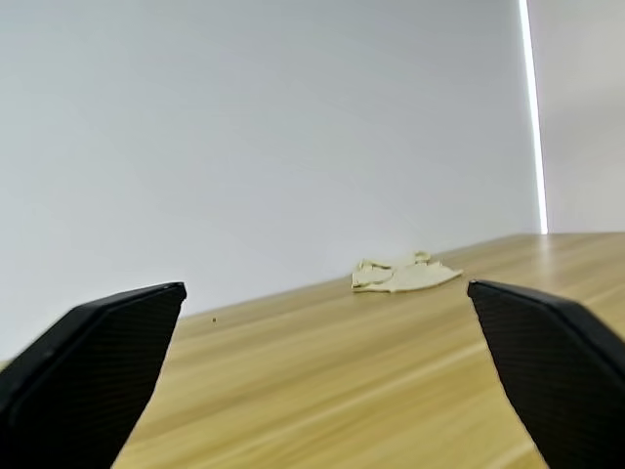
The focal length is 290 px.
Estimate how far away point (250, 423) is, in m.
0.260
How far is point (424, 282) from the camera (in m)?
0.598
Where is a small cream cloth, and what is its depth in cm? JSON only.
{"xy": [411, 273], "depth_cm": 65.7}
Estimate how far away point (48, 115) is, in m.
0.514
